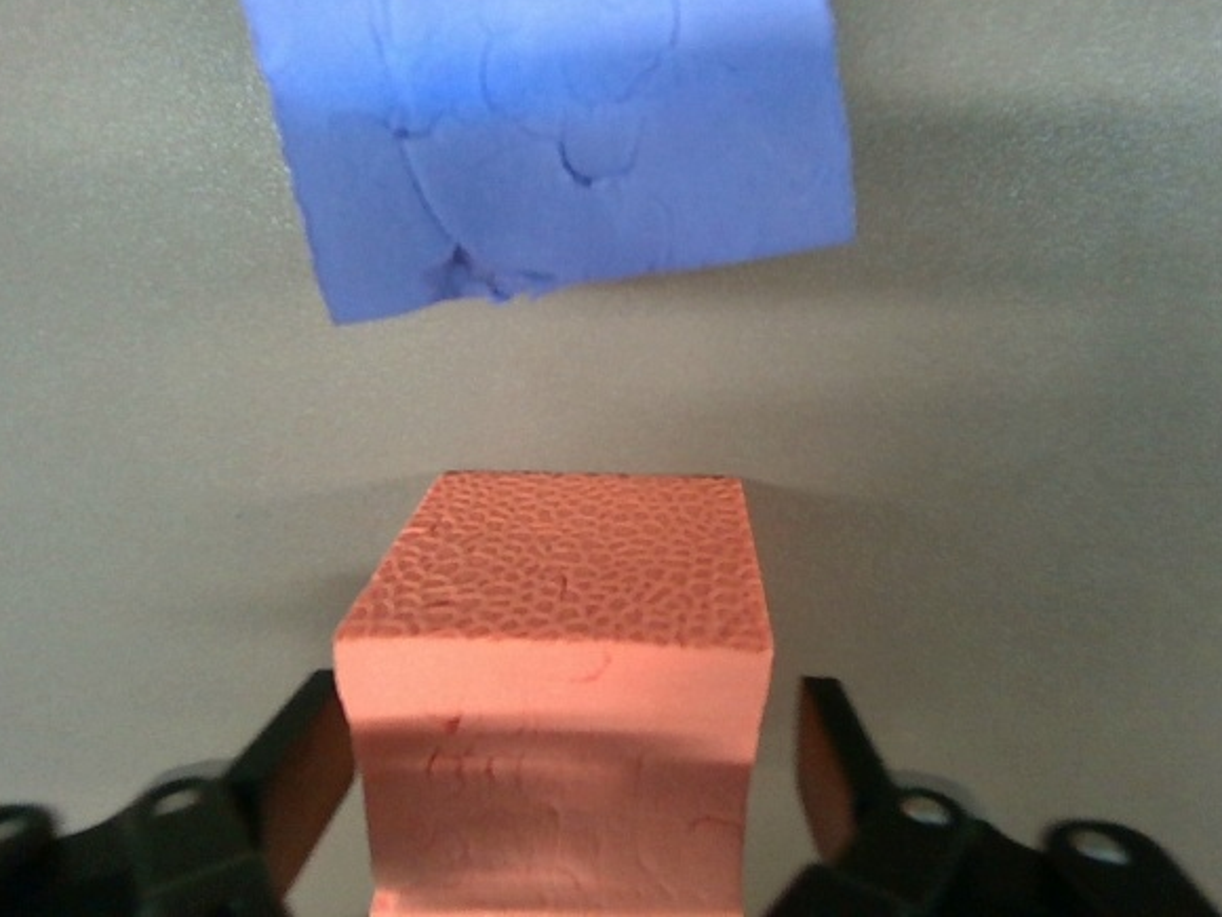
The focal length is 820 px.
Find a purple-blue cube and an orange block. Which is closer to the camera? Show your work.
Purple-blue cube: pixel (548, 95), depth: about 8.5 cm
Orange block: pixel (561, 633), depth: about 11.0 cm
Depths: 8.5 < 11.0
Answer: purple-blue cube
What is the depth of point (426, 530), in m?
0.137
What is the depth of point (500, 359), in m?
0.154
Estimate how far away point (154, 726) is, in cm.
18.2
